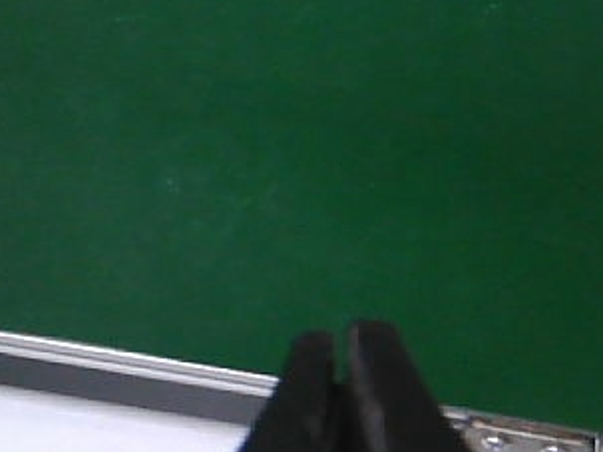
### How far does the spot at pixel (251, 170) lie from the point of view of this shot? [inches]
11.4 in

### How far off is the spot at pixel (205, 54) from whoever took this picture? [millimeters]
304 mm

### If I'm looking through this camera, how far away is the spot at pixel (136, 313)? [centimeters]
27.4 cm

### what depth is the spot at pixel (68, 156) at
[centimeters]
29.2 cm

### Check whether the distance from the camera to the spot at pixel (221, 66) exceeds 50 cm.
nope

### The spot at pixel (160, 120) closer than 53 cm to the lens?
yep

